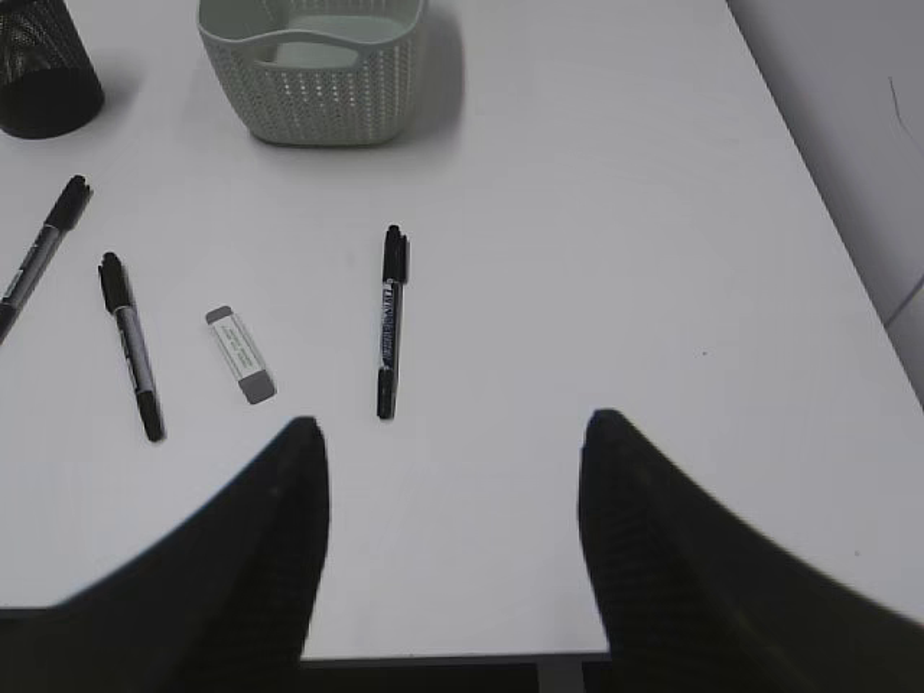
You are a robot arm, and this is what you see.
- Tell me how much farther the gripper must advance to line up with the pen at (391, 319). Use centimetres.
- about 27.4 cm
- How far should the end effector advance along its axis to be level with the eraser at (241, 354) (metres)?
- about 0.249 m
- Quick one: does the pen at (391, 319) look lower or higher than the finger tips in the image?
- higher
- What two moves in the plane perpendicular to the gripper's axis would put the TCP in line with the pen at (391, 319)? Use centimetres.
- 3.4 cm to the left, 9.6 cm down
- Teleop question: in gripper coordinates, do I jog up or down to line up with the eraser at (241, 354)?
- down
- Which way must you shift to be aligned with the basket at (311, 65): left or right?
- left
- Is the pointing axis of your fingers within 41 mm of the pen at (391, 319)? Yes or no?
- no
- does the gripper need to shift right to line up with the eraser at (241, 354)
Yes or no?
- no
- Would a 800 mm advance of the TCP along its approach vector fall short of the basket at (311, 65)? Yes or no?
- no
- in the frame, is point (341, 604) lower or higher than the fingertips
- lower
